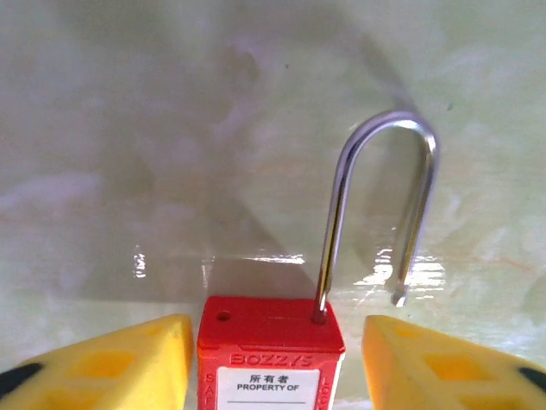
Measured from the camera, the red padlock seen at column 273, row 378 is 9.0 cm away.
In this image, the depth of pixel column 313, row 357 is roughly 8.9 cm.
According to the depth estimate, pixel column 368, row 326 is 9.2 cm from the camera.
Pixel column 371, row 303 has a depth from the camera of 10.8 cm.
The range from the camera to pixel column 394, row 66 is 8.2 cm.
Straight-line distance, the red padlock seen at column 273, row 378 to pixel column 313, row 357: 1.2 cm.
